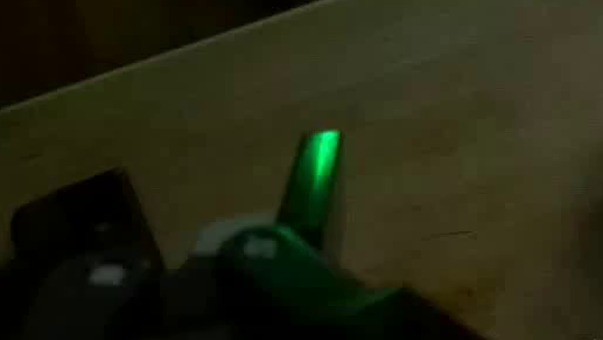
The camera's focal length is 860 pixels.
What's the range from the camera to pixel (423, 88)? Round it. Don't use digits.
Answer: forty-two centimetres
In terms of distance from the camera, does pixel (180, 168) exceed pixel (358, 328)?
Answer: yep
What's the straight distance from pixel (373, 173) over to pixel (383, 327)? Round it. Don't use digits.
Answer: thirty-five centimetres
What's the z-distance of pixel (277, 60) from the camera? Round it. Don't use digits.
Answer: forty-four centimetres
Is pixel (383, 327) at a shallower depth than pixel (373, 173)?
Answer: yep
Depth reading at pixel (553, 300)? Round it. Don't use digits.
Answer: forty-three centimetres
Please give distance of pixel (358, 328) from pixel (180, 168). Round it. Don't use digits.
Answer: thirty-eight centimetres
